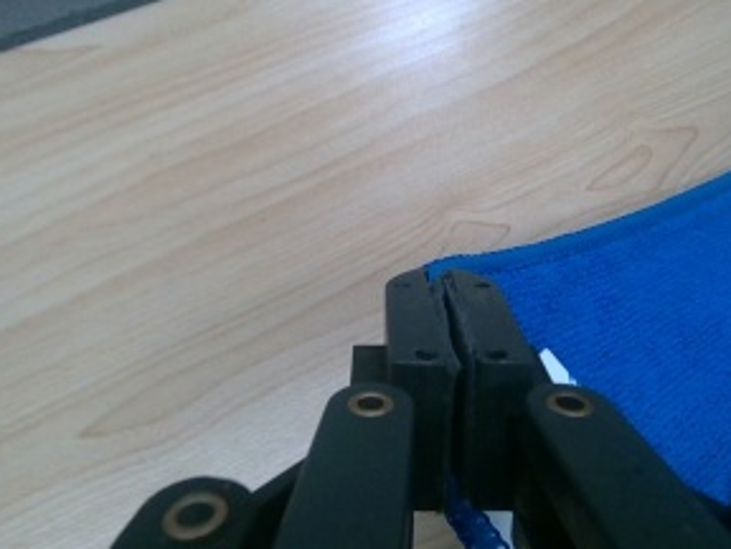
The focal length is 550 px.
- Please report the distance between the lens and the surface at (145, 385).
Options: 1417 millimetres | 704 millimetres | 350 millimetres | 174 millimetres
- 174 millimetres
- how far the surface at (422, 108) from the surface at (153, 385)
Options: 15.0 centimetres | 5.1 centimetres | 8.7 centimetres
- 15.0 centimetres
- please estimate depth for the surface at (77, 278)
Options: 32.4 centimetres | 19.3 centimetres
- 19.3 centimetres
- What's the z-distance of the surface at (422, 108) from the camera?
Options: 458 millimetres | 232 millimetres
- 232 millimetres
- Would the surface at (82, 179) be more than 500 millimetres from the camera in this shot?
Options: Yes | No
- No
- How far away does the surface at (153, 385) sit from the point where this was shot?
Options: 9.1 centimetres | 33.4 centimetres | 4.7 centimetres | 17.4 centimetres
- 17.4 centimetres
